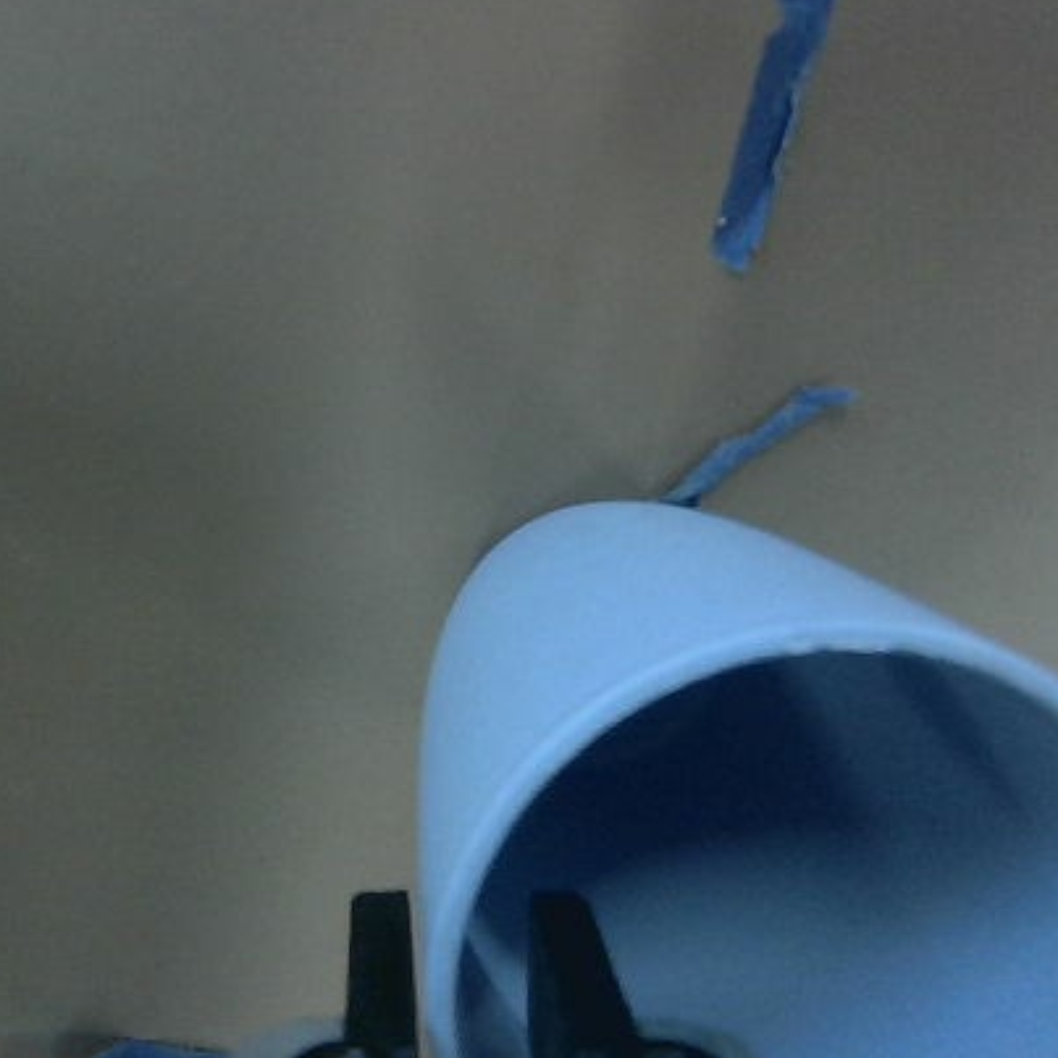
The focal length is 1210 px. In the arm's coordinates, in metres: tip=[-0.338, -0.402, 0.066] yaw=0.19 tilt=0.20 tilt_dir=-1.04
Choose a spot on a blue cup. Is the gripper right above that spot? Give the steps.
Blue cup: pixel (657, 639)
Going straight down, the gripper lands at: (466, 973)
Error right in the picture ≈ 0.020 m
Error up in the picture ≈ 0.051 m
Picture right, in the arm's axes = (cos(yaw), sin(yaw)) = (cos(0.19), sin(0.19)) = (0.982, 0.189)
Picture up, in the arm's axes = (-sin(yaw), cos(yaw)) = (-0.189, 0.982)
Move = error right * picture right + error up * picture up = 0.020 * (0.982, 0.189) + 0.051 * (-0.189, 0.982) = (0.010, 0.054) m
New position = tip + move = (-0.338, -0.402) + (0.010, 0.054) = (-0.328, -0.348) m
Distance to move = sqrt(0.010^2 + 0.054^2) = 0.055 m
Lined up (within 0.02 m)? 0.055 >= 0.02, so no
